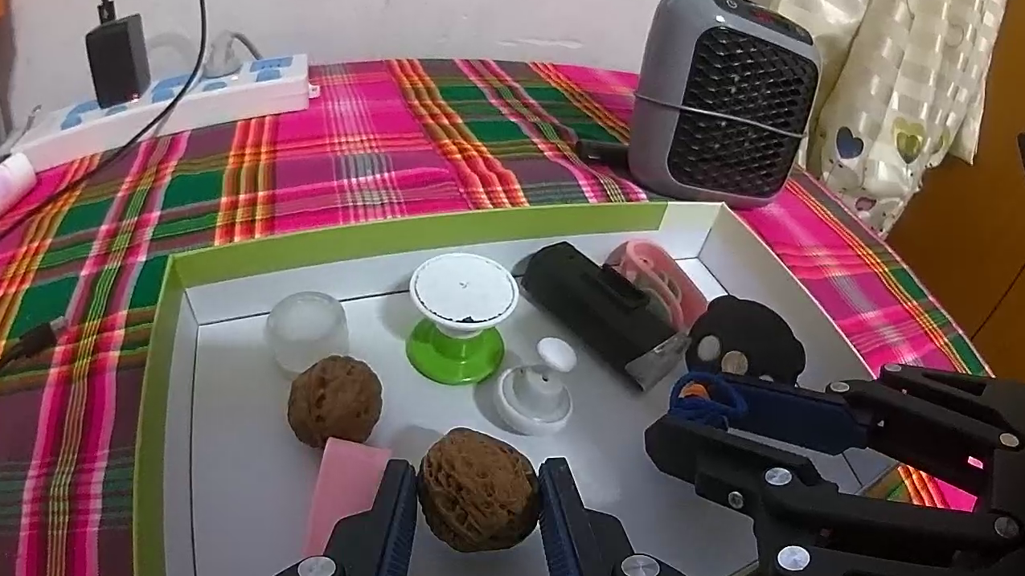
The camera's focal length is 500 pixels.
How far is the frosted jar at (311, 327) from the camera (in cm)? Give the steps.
Actual size ≈ 2.7 cm
Edges: (267, 346), (345, 313)
Size in pixels = sqrt((345 - 267)^2 + (346 - 313)^2) = 85 px
Distance = focal length * actual size / size in pixels = 500 * 2.7 / 85 = 15.9 cm
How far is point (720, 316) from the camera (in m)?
0.169
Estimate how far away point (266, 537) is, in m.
0.123
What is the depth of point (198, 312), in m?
0.164
